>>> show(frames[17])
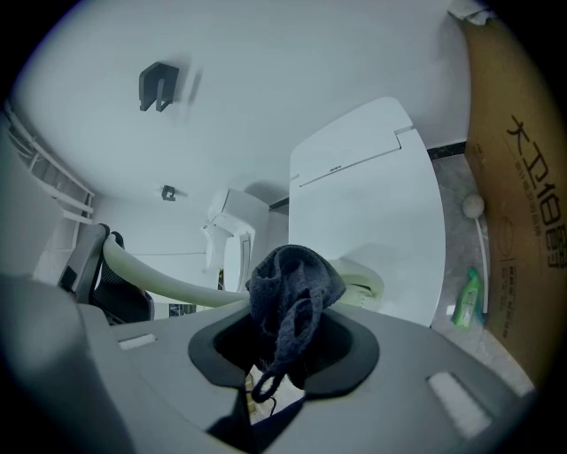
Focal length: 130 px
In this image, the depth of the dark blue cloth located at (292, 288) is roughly three inches.
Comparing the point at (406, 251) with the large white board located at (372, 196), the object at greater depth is the large white board located at (372, 196).
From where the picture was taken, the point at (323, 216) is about thirteen inches away.
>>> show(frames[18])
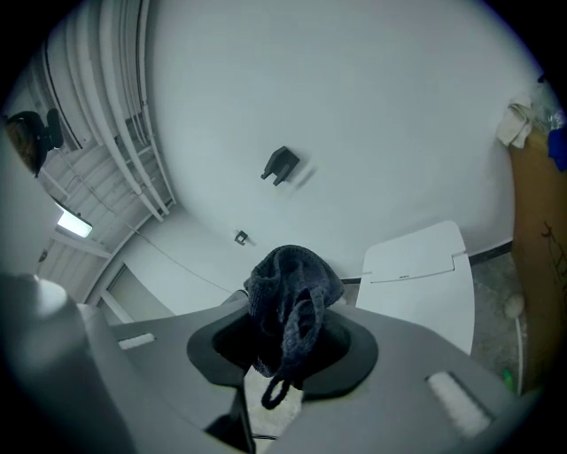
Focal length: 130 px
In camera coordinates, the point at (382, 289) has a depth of sixteen inches.
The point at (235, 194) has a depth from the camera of forty-two inches.
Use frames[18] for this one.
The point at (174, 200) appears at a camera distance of eighty-five inches.
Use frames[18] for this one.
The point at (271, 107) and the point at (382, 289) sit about thirty-three inches from each other.
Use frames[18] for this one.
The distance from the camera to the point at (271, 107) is seventeen inches.
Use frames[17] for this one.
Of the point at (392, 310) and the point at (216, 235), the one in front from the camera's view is the point at (392, 310).
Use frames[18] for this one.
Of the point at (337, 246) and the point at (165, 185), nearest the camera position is the point at (337, 246).
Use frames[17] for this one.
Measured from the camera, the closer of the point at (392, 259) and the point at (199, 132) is the point at (392, 259).
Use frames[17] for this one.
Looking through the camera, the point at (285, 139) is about twenty-two inches away.
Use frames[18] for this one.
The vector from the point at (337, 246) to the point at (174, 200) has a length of one hundred thirteen inches.
